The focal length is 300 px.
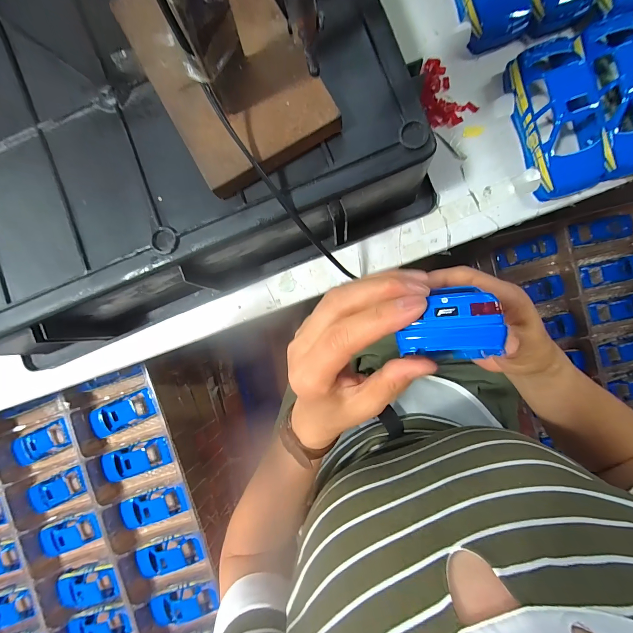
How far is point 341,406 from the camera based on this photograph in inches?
7.20

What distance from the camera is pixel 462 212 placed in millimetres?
295

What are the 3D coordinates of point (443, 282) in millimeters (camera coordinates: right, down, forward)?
(80, -21, 191)

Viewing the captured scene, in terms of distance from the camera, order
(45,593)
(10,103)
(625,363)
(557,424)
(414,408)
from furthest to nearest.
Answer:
(625,363)
(45,593)
(414,408)
(557,424)
(10,103)

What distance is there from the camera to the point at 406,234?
0.299m

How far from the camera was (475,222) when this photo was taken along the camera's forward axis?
11.59 inches

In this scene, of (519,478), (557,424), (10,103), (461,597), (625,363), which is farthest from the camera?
(625,363)

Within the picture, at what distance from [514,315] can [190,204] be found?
24.4 cm

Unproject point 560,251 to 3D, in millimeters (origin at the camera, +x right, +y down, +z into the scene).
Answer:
(513, -137, 638)

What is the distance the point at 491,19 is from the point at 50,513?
0.916 m

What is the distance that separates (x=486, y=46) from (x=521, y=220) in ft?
0.549

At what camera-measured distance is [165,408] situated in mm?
475

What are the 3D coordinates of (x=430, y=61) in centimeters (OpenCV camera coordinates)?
(11.0, -24.6, 29.2)

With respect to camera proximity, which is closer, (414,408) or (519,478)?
(519,478)

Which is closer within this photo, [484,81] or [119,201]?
[119,201]

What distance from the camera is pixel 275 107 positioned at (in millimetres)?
202

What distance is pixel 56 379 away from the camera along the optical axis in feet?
1.106

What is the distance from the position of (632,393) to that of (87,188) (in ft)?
3.137

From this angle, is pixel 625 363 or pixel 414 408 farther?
pixel 625 363

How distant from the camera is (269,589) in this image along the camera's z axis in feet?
0.806

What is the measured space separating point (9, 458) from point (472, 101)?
0.838 meters

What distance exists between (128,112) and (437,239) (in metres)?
0.281

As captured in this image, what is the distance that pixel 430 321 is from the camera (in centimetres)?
14.0
